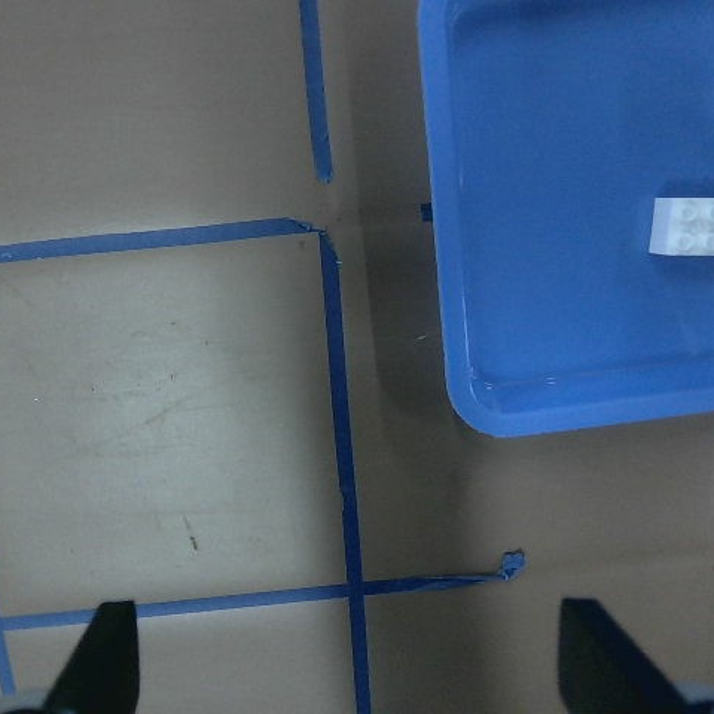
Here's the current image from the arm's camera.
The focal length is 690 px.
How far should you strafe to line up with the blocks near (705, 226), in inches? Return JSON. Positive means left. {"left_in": -8.5}
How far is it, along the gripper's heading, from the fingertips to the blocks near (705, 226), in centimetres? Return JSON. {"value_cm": 24.3}
